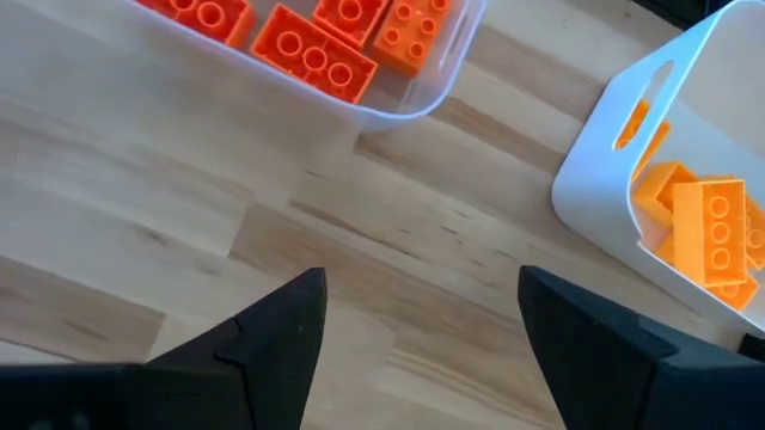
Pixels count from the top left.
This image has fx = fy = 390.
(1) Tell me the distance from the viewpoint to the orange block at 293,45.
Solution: 22 centimeters
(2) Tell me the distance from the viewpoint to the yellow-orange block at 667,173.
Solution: 26 centimeters
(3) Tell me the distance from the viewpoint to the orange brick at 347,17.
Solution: 23 centimeters
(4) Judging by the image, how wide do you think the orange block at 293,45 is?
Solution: 3 centimeters
